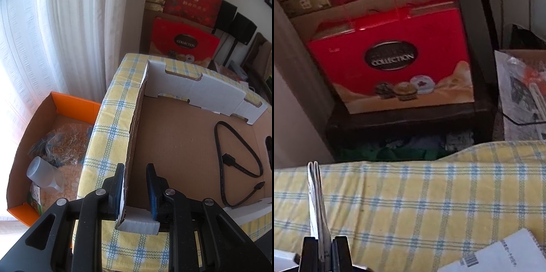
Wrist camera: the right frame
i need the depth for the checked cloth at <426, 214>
335 mm
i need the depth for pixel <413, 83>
676 mm
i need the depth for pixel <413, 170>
377 mm
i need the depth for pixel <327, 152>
740 mm
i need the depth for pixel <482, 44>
909 mm
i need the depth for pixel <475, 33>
906 mm
